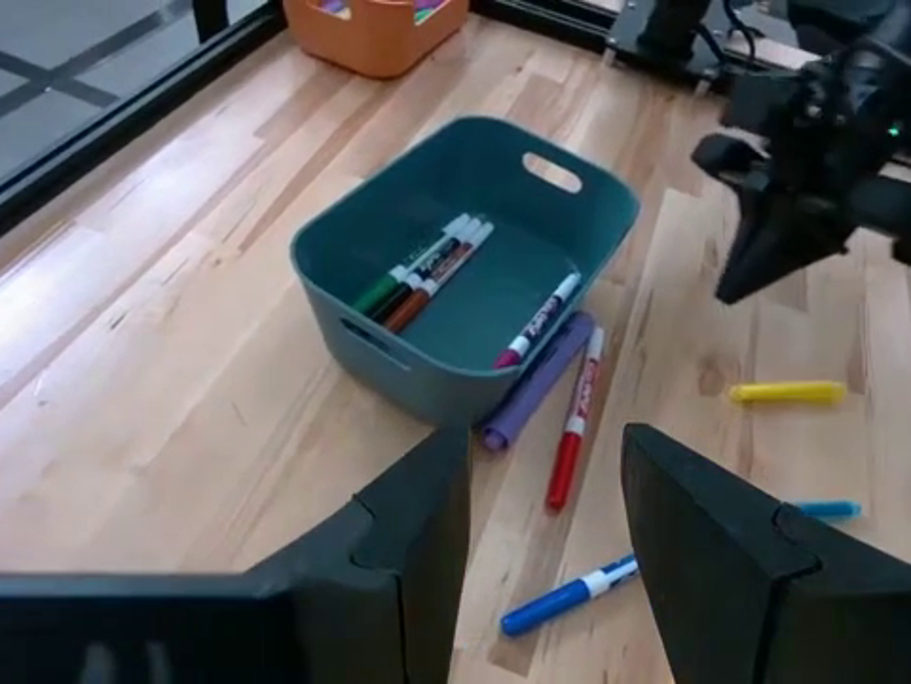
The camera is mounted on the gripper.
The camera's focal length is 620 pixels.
1. Does nudging the blue marker at (593, 586) toward the left edge of the picture mean closing in on the yellow marker at (820, 392) sideways?
no
2. Which way would a fan aimed from the red marker at (583, 392) at the yellow marker at (820, 392) push the air, left or right as seen by the camera?
right
